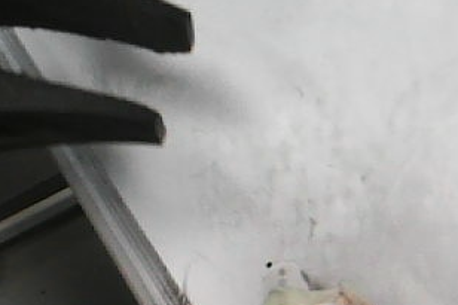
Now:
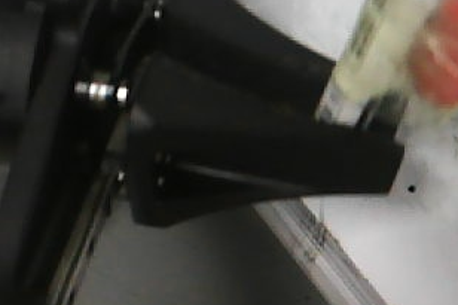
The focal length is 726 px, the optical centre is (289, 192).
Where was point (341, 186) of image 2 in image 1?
moved
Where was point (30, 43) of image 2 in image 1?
moved
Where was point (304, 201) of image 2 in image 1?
[169, 270]
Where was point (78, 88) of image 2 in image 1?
moved
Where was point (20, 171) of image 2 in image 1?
moved
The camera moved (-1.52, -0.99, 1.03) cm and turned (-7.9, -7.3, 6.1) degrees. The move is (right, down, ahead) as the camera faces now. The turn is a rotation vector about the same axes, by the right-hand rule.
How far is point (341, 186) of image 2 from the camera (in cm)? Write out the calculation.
In image 1: it moved, so can't triangulate
Estimated depth ≈ 19.4 cm
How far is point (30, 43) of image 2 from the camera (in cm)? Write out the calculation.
In image 1: it moved, so can't triangulate
Estimated depth ≈ 16.6 cm
